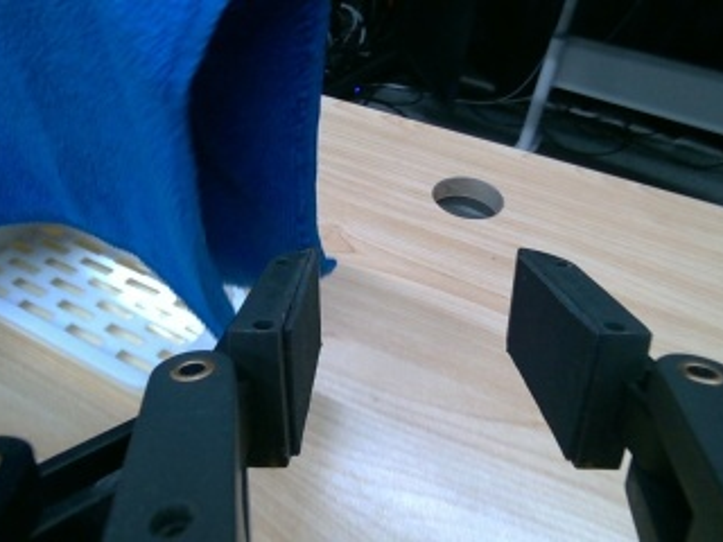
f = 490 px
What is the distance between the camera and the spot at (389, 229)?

0.311 m

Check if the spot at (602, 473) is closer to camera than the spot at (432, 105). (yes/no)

yes

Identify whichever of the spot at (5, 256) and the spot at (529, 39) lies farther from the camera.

the spot at (529, 39)

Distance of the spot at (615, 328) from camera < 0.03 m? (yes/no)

no

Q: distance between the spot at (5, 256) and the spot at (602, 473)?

0.308 m

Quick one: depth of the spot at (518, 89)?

1.730 m

